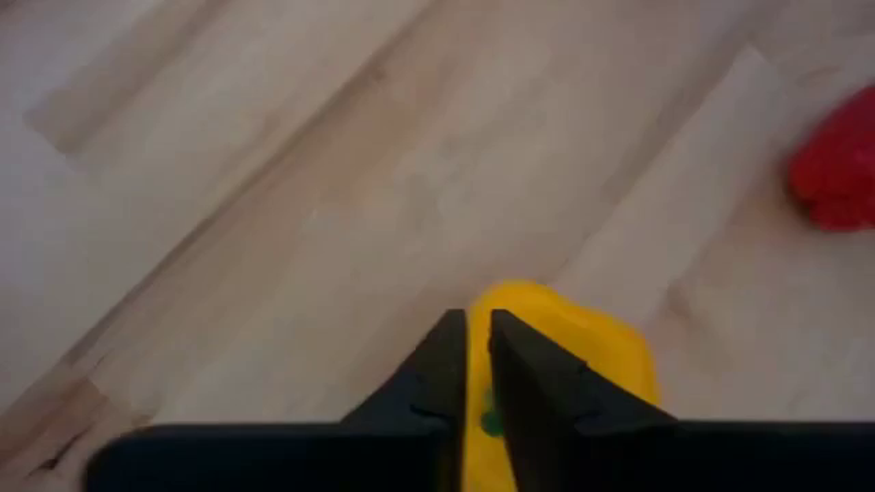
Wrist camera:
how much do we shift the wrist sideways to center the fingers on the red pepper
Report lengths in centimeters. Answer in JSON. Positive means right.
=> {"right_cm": 16.6}
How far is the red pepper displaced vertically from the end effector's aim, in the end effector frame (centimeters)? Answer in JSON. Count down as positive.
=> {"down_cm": -2.6}
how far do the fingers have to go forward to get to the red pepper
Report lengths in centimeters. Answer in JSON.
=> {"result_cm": 10.2}
